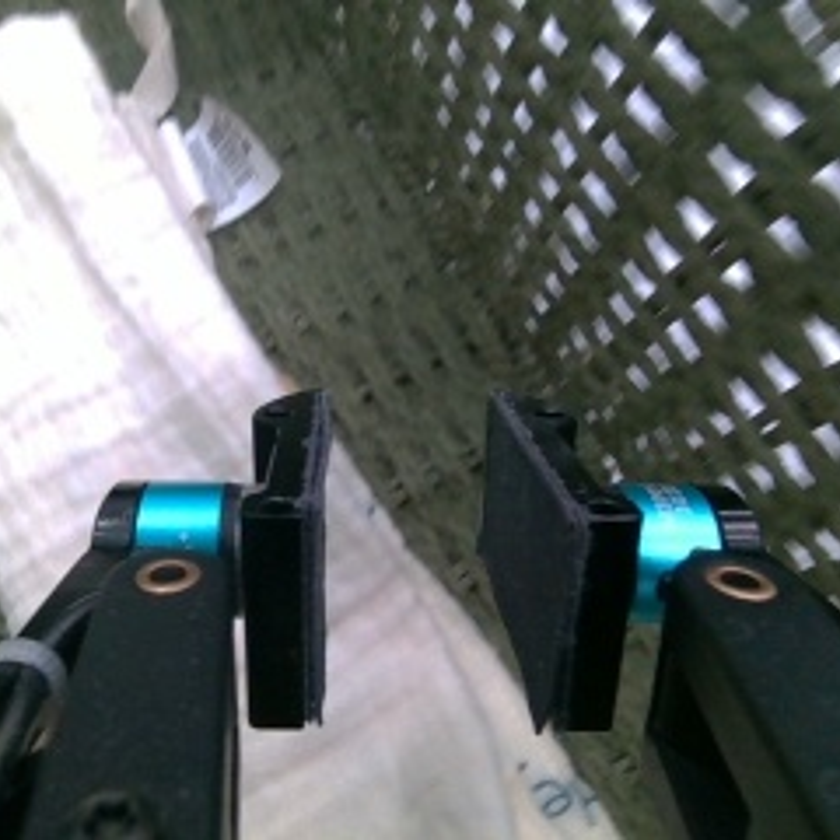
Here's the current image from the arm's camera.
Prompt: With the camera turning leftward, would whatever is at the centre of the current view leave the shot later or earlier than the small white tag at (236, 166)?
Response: earlier

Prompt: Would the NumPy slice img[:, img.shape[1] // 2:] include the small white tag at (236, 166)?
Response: no

